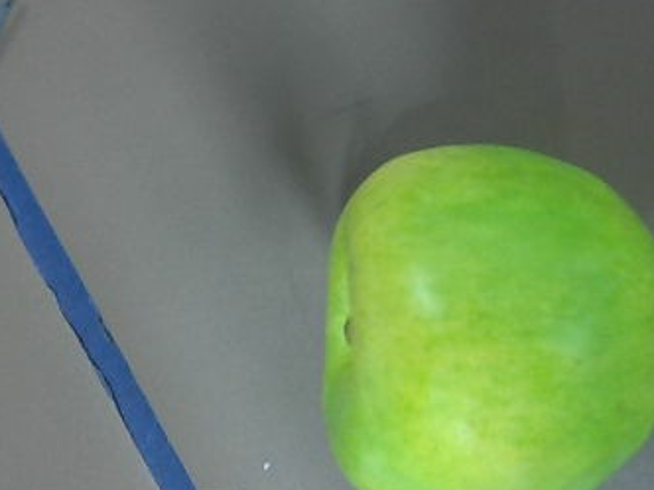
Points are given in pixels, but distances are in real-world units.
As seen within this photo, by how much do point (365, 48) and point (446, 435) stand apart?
0.105m

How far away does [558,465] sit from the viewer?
17.0cm

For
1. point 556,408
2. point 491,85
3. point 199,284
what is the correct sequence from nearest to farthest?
point 556,408 < point 491,85 < point 199,284

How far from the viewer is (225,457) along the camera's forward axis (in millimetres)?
264

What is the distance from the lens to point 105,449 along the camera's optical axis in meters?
0.270

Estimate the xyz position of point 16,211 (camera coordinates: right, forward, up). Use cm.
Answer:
(-8.2, 25.7, 0.9)

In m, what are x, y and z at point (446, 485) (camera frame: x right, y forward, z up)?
(0.022, 0.172, -0.045)

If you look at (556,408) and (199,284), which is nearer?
(556,408)

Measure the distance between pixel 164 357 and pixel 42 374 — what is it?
0.116ft

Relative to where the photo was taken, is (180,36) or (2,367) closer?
(180,36)

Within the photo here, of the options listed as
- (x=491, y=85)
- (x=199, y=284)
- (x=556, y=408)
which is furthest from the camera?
(x=199, y=284)

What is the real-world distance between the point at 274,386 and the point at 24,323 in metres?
0.071

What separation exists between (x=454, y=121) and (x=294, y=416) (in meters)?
0.093

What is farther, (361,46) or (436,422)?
(361,46)

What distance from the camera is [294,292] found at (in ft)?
0.814

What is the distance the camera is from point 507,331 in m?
0.163

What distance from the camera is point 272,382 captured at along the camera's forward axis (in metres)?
0.256

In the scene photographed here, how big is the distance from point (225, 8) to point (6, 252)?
0.297 ft

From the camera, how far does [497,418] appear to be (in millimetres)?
165

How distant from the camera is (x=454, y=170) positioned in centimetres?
17.9

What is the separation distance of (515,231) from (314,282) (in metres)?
0.088

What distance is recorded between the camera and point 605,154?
8.76 inches

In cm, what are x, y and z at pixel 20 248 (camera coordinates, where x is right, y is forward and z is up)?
(-8.2, 25.9, -0.1)
